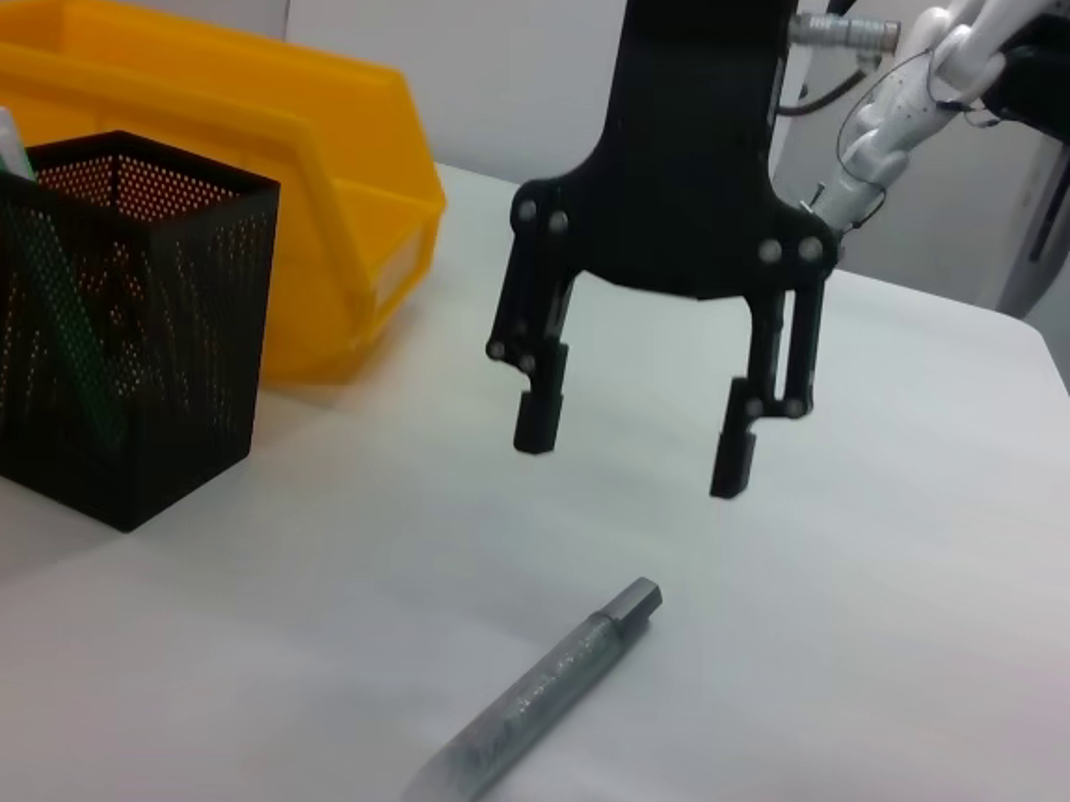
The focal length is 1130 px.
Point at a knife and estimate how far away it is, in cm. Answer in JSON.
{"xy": [540, 700], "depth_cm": 33.3}
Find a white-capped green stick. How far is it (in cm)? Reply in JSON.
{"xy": [0, 140], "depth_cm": 35.9}
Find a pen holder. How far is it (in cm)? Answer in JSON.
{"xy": [123, 328], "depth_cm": 35.6}
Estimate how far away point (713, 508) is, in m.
0.474
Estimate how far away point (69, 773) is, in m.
0.291
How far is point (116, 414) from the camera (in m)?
0.368
